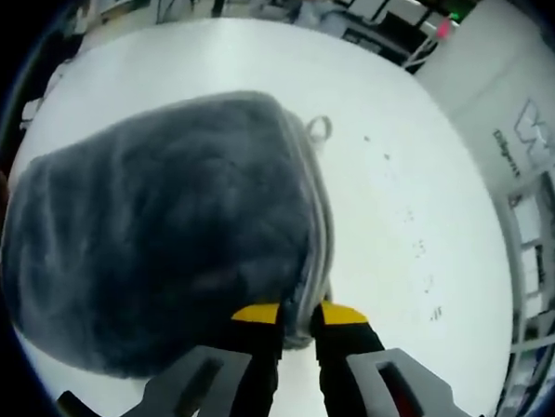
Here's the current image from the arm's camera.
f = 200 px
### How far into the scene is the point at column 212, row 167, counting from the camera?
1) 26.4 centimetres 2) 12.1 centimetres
2) 12.1 centimetres

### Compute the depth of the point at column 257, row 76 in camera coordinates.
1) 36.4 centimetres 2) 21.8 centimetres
2) 21.8 centimetres

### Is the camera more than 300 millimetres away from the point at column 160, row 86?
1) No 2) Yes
1) No

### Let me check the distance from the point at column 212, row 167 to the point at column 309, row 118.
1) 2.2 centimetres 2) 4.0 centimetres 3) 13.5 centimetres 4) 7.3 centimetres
3) 13.5 centimetres

